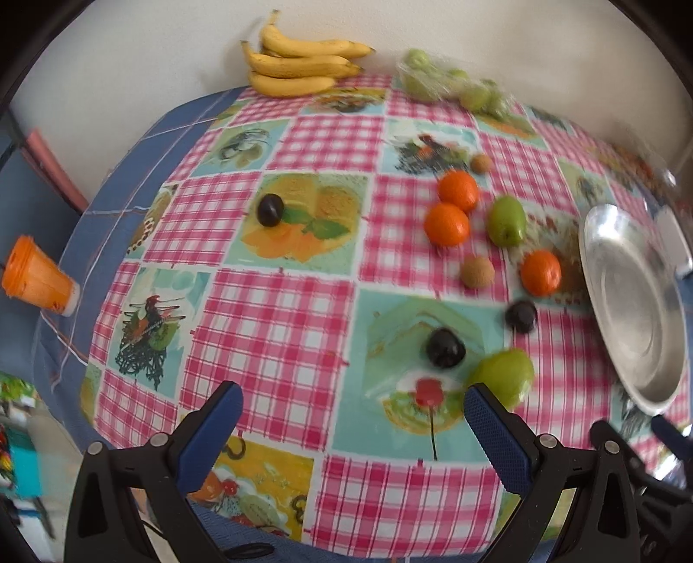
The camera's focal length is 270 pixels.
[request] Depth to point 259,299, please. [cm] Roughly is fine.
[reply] 20 cm
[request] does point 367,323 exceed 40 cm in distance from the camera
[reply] No
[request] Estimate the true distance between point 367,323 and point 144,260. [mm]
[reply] 270 mm
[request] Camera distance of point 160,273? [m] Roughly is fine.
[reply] 0.23 m
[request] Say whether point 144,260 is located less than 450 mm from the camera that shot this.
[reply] Yes
